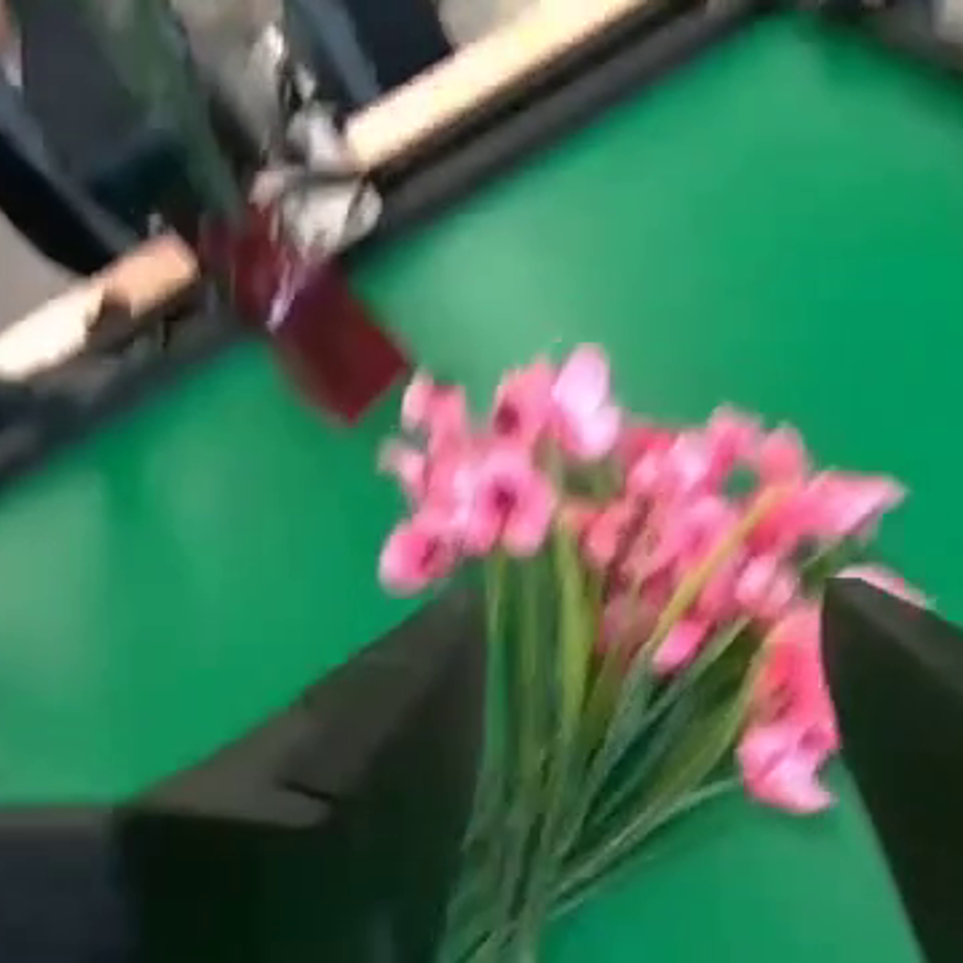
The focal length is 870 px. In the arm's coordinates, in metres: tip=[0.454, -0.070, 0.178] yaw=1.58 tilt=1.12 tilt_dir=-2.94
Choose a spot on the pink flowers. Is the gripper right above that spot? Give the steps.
Pink flowers: at (629, 563)
Spot straight below the gripper: (833, 954)
Error right in the image ≈ -0.039 m
Error up in the image ≈ 0.110 m
Image right, in the arm's axes = (cos(yaw), sin(yaw)) = (cos(1.58), sin(1.58)) = (-0.009, 1.000)
Image up, in the arm's axes = (-sin(yaw), cos(yaw)) = (-1.000, -0.009)
Move = error right · image right + error up · image up = -0.039 · (-0.009, 1.000) + 0.110 · (-1.000, -0.009) = (-0.110, -0.040) m
Goal = tip + move = (0.454, -0.070) + (-0.110, -0.040) = (0.344, -0.110) m
Length of the move = √((-0.110)² + (-0.040)²) = 0.117 m
Lined up (within 0.02 m)? 0.117 ≥ 0.02, so no
